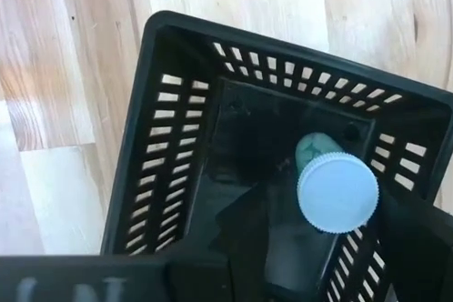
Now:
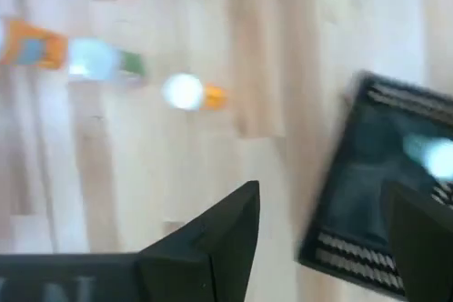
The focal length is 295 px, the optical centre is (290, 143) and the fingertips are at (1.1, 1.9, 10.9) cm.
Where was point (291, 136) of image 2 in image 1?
[105, 140]
